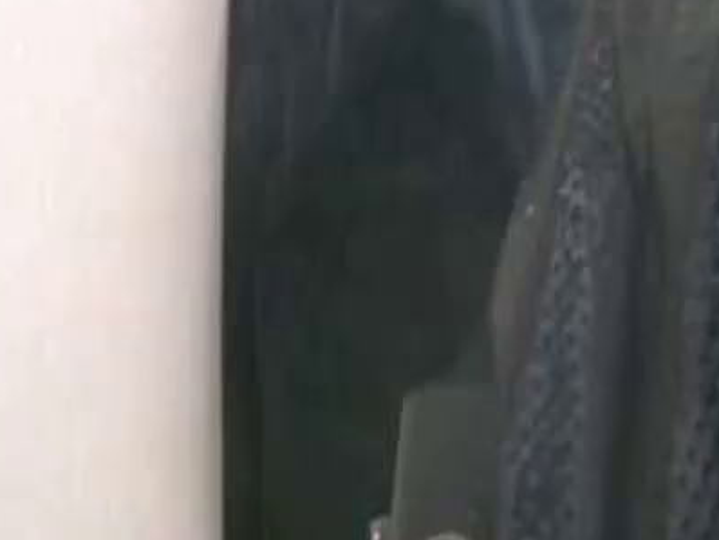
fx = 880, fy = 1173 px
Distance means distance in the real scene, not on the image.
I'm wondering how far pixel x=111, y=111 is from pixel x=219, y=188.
around 1.6 inches
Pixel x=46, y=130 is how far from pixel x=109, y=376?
around 2.7 inches
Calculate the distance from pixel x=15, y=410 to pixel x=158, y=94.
around 3.8 inches
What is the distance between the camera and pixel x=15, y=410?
around 12.8 inches
